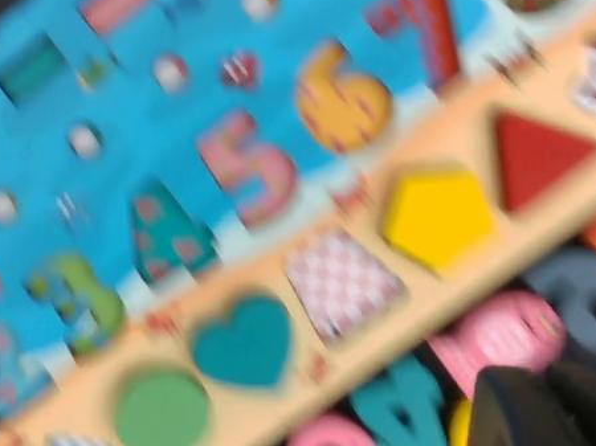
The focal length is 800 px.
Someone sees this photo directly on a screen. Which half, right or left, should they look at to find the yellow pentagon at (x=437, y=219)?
right
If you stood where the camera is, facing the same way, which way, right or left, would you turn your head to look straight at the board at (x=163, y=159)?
left
